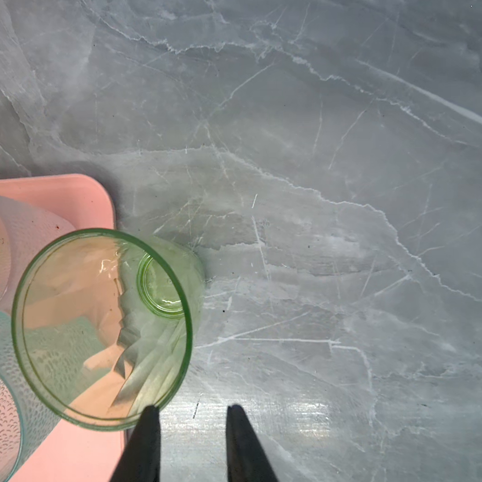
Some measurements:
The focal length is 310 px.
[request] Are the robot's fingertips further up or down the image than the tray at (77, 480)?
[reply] up
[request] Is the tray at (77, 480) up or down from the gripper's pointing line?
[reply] down
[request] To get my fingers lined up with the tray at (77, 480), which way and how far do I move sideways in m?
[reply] 0.116 m to the left
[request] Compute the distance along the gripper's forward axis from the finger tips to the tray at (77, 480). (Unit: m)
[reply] ~0.106 m
